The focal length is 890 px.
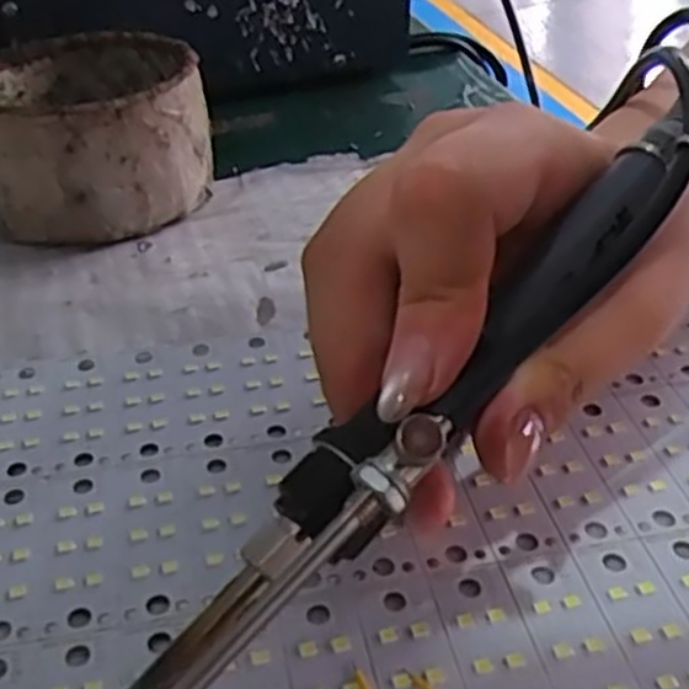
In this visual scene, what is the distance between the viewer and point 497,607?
7.25 inches

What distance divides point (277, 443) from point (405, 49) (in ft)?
0.864

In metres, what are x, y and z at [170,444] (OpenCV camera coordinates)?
(-0.044, 0.025, 0.221)

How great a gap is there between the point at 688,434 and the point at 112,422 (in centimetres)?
14.5

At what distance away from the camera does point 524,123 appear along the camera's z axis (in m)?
0.188

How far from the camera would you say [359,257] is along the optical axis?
18.6cm

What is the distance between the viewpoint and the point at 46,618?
0.182 metres

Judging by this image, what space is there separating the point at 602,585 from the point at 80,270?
185mm

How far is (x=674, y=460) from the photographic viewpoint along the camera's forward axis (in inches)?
8.55

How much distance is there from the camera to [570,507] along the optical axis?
206 mm

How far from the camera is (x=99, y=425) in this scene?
227mm

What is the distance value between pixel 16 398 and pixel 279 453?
74 mm

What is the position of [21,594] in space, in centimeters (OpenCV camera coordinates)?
(-6.8, 5.3, 18.6)

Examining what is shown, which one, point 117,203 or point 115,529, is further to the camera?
point 117,203

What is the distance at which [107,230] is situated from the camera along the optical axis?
0.295 m

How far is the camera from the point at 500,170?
169 millimetres

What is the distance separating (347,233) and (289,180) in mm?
153

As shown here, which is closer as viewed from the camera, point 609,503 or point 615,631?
point 615,631

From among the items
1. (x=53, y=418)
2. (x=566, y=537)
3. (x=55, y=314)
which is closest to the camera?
(x=566, y=537)

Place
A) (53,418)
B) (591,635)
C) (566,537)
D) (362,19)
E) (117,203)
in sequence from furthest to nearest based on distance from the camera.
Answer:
(362,19) → (117,203) → (53,418) → (566,537) → (591,635)

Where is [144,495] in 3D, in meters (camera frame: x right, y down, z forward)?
(-0.047, 0.035, 0.208)

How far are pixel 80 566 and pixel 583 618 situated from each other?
0.106m

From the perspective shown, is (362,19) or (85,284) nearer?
(85,284)
